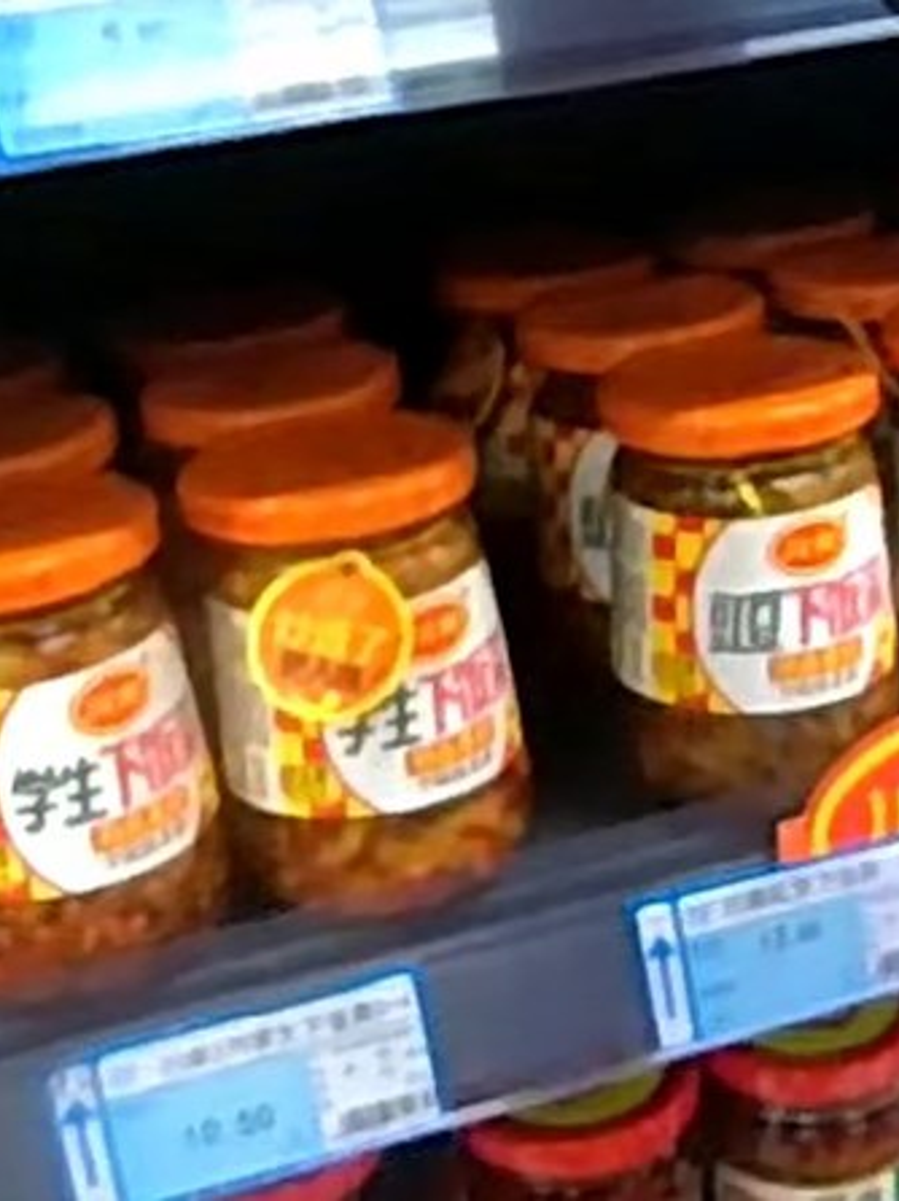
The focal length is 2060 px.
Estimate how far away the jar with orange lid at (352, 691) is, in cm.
47.2
